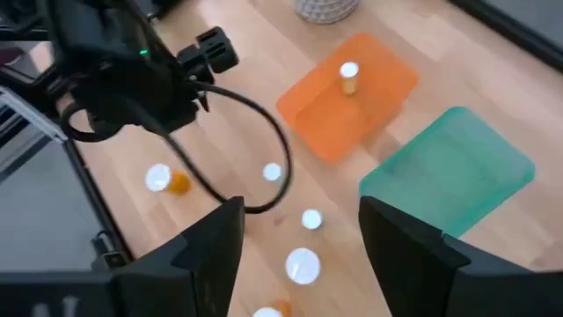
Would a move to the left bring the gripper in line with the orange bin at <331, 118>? no
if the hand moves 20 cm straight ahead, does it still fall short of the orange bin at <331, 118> yes
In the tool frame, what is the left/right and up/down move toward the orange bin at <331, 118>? right by 7.4 cm, down by 5.3 cm
